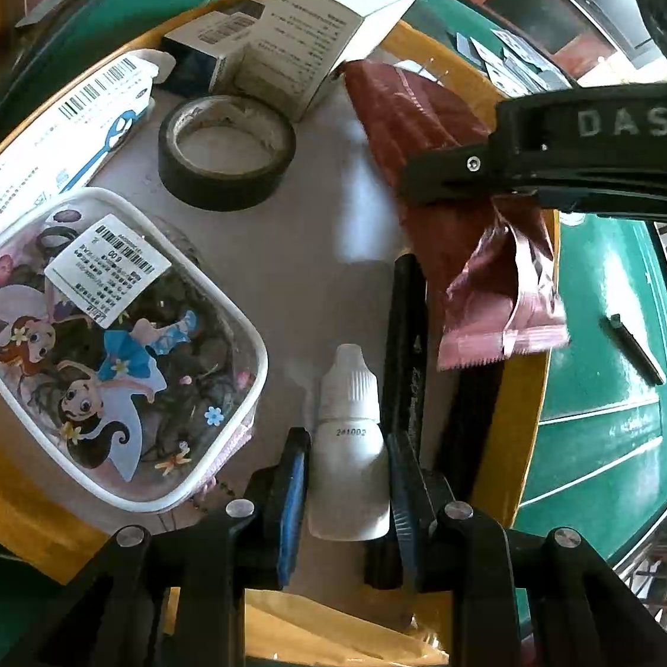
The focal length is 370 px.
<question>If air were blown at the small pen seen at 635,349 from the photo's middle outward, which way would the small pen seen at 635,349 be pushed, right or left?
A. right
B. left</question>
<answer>A</answer>
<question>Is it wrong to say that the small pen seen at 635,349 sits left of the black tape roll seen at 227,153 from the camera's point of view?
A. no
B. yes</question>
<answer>B</answer>
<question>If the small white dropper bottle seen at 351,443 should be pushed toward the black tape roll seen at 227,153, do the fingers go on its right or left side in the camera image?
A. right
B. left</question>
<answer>A</answer>
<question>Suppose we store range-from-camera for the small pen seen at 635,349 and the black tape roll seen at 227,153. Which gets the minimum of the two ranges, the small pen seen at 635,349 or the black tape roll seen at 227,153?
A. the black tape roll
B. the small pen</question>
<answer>A</answer>
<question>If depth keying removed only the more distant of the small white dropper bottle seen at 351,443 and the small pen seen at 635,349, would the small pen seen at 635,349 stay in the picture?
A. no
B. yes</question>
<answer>A</answer>
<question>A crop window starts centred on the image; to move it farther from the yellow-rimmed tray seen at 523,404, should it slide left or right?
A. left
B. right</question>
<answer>A</answer>
